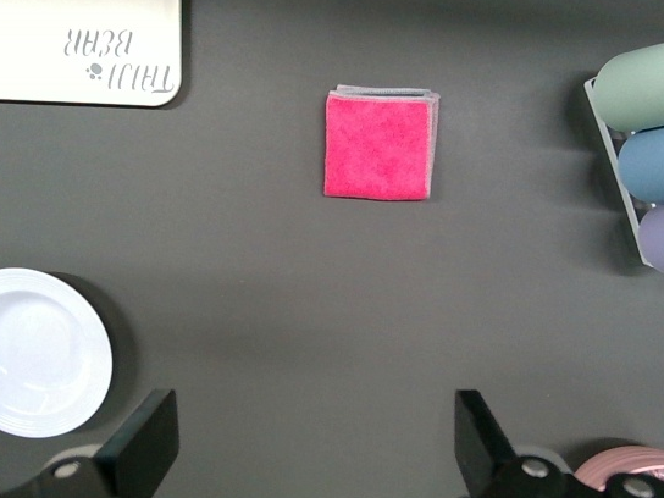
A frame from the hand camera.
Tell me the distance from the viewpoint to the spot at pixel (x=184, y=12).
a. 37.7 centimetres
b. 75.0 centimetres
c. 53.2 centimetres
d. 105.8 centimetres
c.
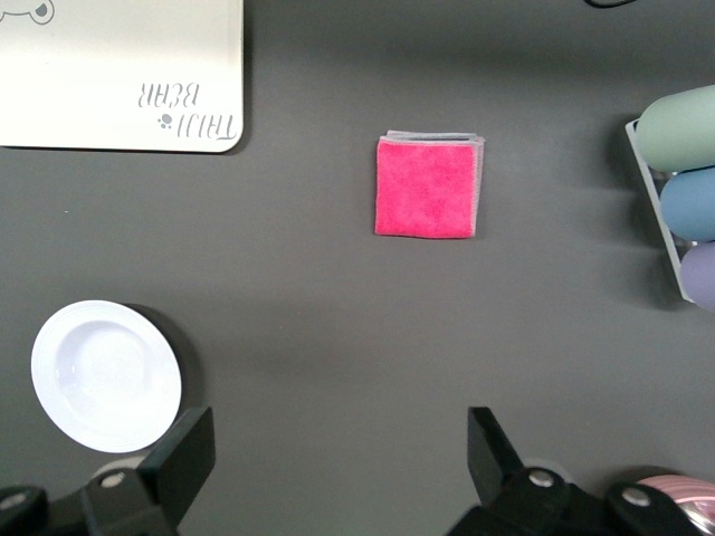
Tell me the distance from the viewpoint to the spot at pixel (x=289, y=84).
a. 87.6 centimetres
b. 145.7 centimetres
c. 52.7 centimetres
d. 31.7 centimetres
c.
